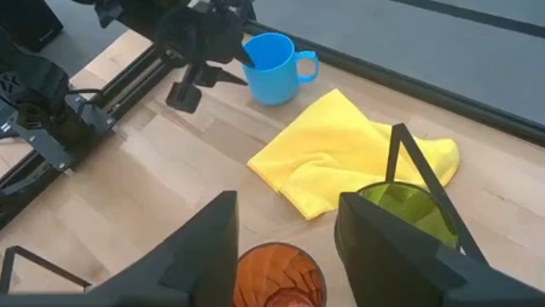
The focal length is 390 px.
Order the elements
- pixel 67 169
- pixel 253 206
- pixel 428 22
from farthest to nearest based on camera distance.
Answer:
pixel 428 22 → pixel 67 169 → pixel 253 206

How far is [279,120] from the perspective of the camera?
2.138ft

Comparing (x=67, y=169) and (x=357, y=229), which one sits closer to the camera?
(x=357, y=229)

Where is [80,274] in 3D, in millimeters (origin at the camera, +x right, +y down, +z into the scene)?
(-276, 175, 561)

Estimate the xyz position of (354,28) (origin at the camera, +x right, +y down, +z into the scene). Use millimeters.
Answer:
(448, -684, 2162)

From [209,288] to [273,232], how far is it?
19.00 inches

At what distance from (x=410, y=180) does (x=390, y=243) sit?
18.96 inches

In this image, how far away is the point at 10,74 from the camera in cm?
54.3

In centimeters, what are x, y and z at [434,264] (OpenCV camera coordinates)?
(2.7, 1.9, 6.8)

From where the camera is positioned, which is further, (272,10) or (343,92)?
(272,10)

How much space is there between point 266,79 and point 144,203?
0.27m

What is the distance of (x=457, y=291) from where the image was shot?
0.06 metres

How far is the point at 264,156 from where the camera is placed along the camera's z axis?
0.60m

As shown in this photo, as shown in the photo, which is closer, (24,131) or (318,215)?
(318,215)

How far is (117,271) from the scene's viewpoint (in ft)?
1.82

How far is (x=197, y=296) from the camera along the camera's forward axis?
5.9 cm

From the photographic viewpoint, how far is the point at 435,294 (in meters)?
0.06

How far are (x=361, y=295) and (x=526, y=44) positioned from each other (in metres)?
2.17

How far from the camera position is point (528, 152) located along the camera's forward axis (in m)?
0.54

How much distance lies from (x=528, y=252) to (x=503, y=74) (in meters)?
1.56

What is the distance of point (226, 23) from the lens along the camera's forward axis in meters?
0.48

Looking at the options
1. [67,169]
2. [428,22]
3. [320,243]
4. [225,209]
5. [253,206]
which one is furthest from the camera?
[428,22]

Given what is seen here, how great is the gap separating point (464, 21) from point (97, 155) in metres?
1.97
